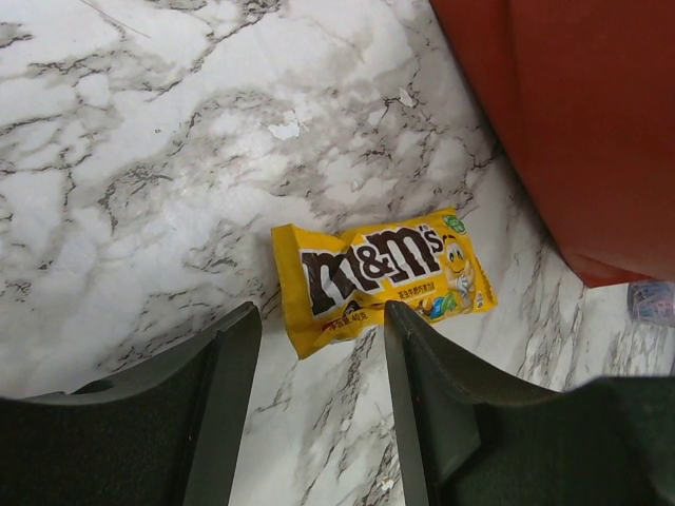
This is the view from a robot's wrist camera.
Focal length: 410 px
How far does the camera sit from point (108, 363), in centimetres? 12.9
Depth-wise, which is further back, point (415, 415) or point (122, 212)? point (122, 212)
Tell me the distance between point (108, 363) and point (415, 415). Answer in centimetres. 9.7
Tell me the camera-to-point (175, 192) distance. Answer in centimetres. 14.4
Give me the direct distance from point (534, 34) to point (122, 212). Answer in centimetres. 20.6
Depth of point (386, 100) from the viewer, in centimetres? 21.7
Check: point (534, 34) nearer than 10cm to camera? No.
